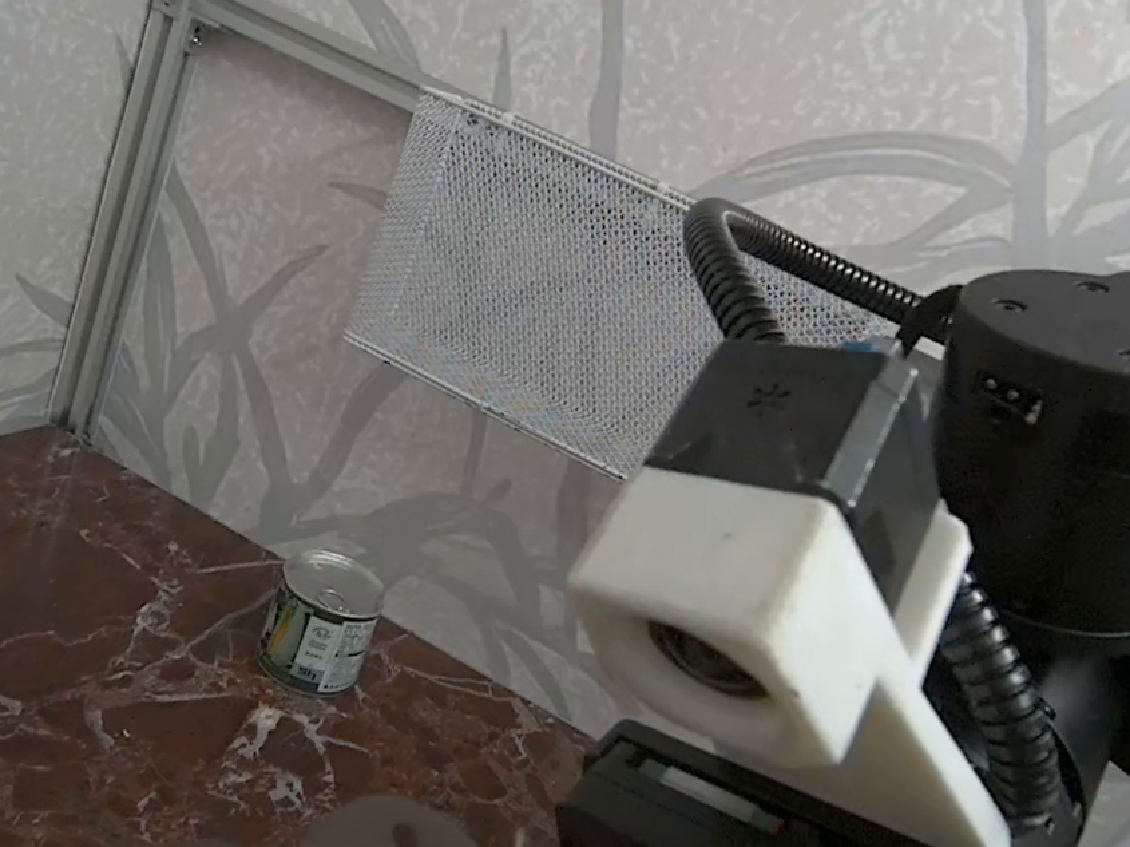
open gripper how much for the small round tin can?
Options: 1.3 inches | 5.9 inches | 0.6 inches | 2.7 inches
2.7 inches

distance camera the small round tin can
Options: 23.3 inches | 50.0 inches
23.3 inches

